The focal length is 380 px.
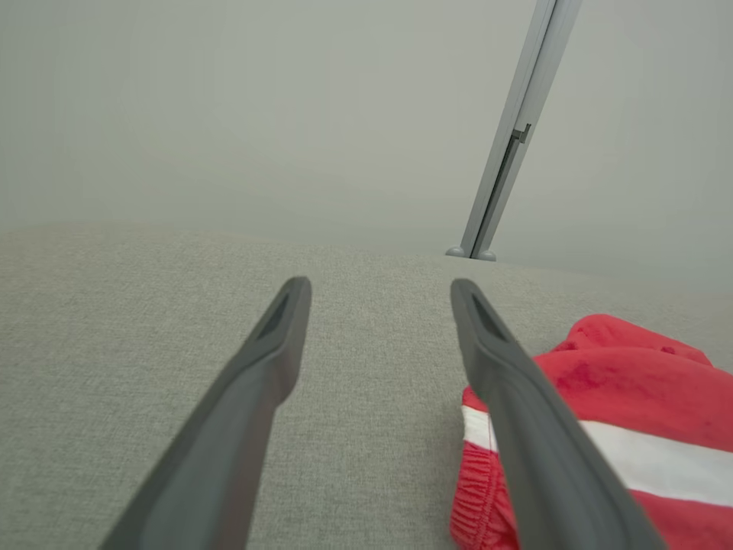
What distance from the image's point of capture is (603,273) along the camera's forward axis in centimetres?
80.1

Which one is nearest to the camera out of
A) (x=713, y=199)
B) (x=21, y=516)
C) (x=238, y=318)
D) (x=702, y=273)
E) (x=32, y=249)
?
(x=21, y=516)

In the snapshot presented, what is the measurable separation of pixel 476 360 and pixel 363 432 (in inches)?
6.70

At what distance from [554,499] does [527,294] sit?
375mm

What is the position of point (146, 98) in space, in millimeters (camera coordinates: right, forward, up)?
(-361, 615, 290)

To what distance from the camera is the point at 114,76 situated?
0.597 m

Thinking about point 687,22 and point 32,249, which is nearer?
point 32,249

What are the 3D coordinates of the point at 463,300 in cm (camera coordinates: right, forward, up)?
(2.5, 9.4, -0.7)

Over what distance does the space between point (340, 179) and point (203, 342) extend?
475 millimetres

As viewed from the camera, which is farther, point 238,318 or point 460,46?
point 460,46

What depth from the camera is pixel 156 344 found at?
27.1cm

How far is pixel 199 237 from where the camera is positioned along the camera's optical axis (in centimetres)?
42.6

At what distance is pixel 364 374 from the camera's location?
26.8 cm

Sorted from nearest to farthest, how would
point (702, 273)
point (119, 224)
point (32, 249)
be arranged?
point (32, 249), point (119, 224), point (702, 273)

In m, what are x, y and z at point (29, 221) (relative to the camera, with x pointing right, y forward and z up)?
(-0.644, 0.728, 0.101)

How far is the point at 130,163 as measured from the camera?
2.206 feet

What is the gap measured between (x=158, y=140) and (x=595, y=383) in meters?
0.725

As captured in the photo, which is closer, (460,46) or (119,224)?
(119,224)

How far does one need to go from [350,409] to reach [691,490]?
19.7cm

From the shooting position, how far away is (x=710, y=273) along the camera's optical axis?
0.802 meters

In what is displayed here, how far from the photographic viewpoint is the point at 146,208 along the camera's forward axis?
718 millimetres

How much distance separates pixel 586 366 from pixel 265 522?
19.8cm

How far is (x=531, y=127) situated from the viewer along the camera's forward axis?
0.642 metres
